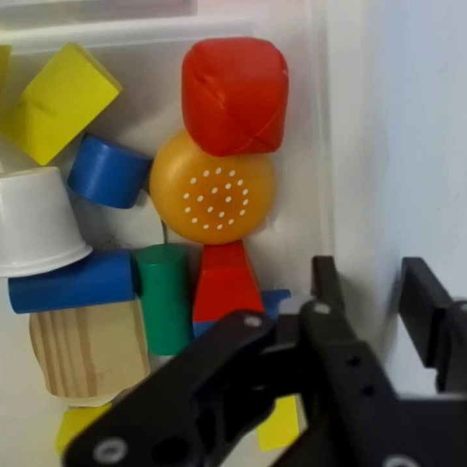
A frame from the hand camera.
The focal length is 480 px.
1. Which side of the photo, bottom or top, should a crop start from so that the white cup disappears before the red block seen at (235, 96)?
bottom
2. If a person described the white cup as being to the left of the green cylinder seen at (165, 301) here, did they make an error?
no
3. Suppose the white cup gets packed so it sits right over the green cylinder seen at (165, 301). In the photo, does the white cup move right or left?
right
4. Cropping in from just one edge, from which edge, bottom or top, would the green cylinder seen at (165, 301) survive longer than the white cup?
top
